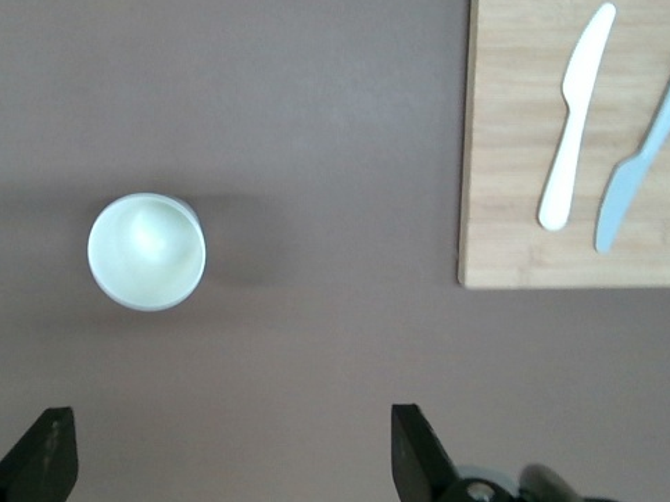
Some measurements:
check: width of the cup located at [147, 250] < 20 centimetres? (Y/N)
Y
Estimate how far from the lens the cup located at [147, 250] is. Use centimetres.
38.0
